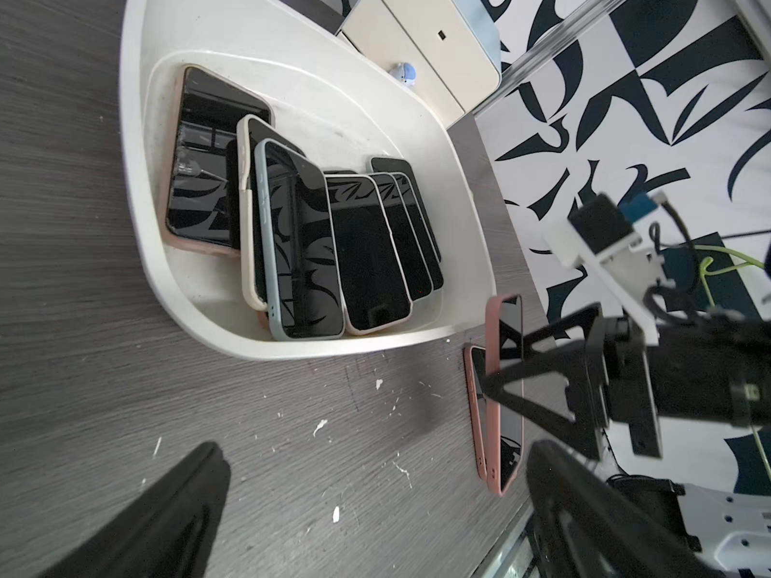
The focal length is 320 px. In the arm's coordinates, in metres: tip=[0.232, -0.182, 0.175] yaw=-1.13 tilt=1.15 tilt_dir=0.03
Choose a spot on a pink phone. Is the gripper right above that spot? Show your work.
Pink phone: pixel (502, 332)
Going straight down, the gripper lands at: (200, 469)
Offset right in the picture ~ 0.164 m
Offset up in the picture ~ 0.087 m
Picture right, in the arm's axes = (cos(yaw), sin(yaw)) = (cos(-1.13), sin(-1.13)) = (0.427, -0.904)
Picture up, in the arm's axes = (-sin(yaw), cos(yaw)) = (0.904, 0.427)
Move = offset right * picture right + offset up * picture up = 0.164 * (0.427, -0.904) + 0.087 * (0.904, 0.427) = (0.149, -0.111) m
New position = tip + move = (0.232, -0.182) + (0.149, -0.111) = (0.381, -0.293) m
Length of the move = sqrt(0.149**2 + (-0.111)**2) = 0.186 m
Lined up (within 0.02 m)? 0.186 >= 0.02, so no
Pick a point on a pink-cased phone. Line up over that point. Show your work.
Pink-cased phone: pixel (493, 366)
Going straight down, the gripper lands at: (200, 469)
Offset right in the picture ~ 0.161 m
Offset up in the picture ~ 0.065 m
Picture right, in the arm's axes = (cos(yaw), sin(yaw)) = (cos(-1.13), sin(-1.13)) = (0.427, -0.904)
Picture up, in the arm's axes = (-sin(yaw), cos(yaw)) = (0.904, 0.427)
Move = offset right * picture right + offset up * picture up = 0.161 * (0.427, -0.904) + 0.065 * (0.904, 0.427) = (0.128, -0.118) m
New position = tip + move = (0.232, -0.182) + (0.128, -0.118) = (0.360, -0.300) m
Length of the move = sqrt(0.128**2 + (-0.118)**2) = 0.174 m
Lined up to begin with (within 0.02 m)? 0.174 >= 0.02, so no
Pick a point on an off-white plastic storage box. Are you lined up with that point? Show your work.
Off-white plastic storage box: pixel (348, 113)
Going straight down, the gripper lands at: (200, 469)
Offset right in the picture ~ 0.077 m
Offset up in the picture ~ 0.364 m
Picture right, in the arm's axes = (cos(yaw), sin(yaw)) = (cos(-1.13), sin(-1.13)) = (0.427, -0.904)
Picture up, in the arm's axes = (-sin(yaw), cos(yaw)) = (0.904, 0.427)
Move = offset right * picture right + offset up * picture up = 0.077 * (0.427, -0.904) + 0.364 * (0.904, 0.427) = (0.362, 0.086) m
New position = tip + move = (0.232, -0.182) + (0.362, 0.086) = (0.594, -0.096) m
Length of the move = sqrt(0.362**2 + 0.086**2) = 0.372 m
Lined up (within 0.02 m)? 0.372 >= 0.02, so no
